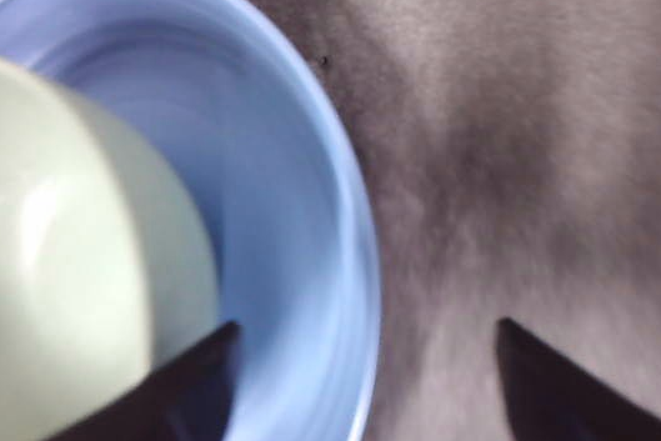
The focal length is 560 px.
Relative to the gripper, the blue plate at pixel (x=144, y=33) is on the left.
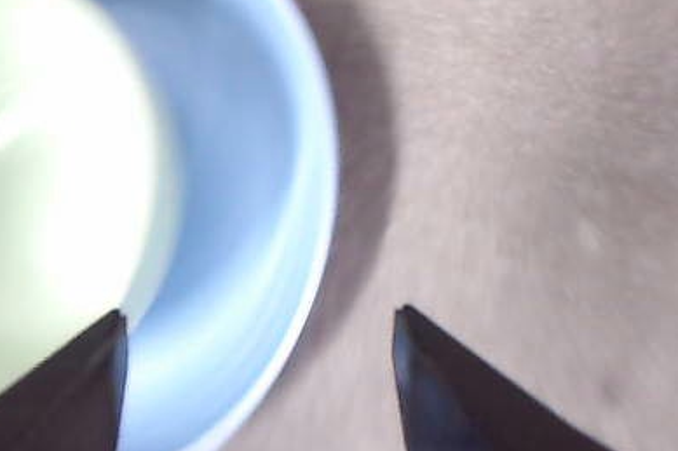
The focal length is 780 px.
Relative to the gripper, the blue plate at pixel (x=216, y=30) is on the left.
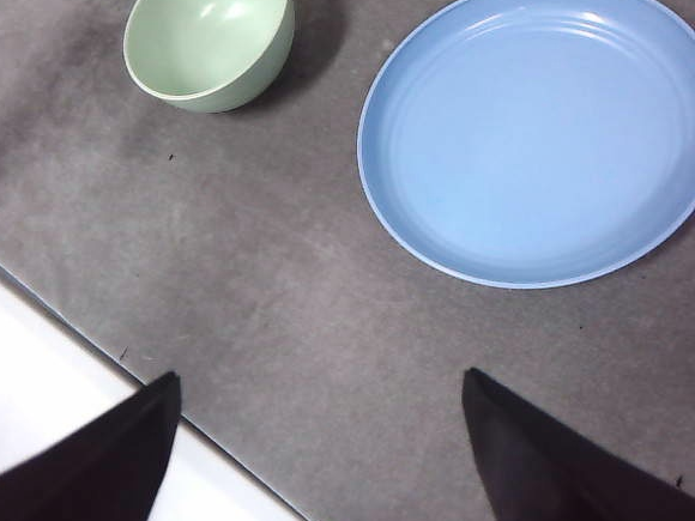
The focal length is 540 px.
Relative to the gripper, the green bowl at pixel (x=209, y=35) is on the left.
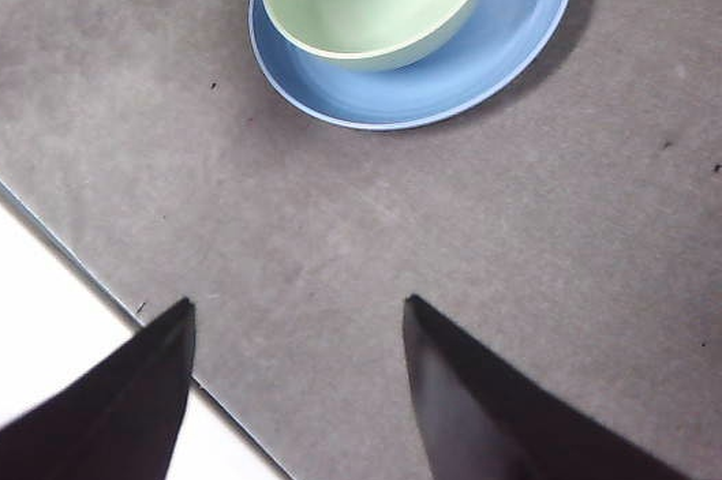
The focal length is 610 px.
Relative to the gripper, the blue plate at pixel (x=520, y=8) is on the right.
